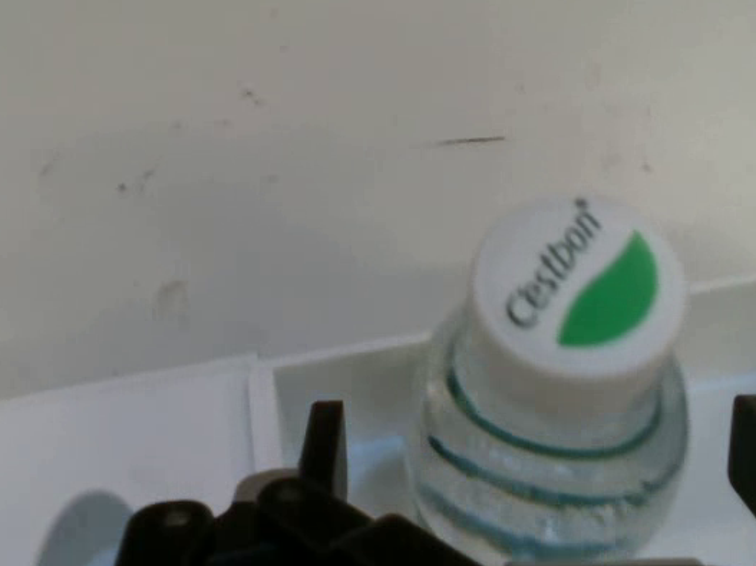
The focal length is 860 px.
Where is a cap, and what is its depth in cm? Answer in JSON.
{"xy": [577, 303], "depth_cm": 12.8}
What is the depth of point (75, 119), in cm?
41.3
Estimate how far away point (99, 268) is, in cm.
37.0
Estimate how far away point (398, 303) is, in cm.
34.9
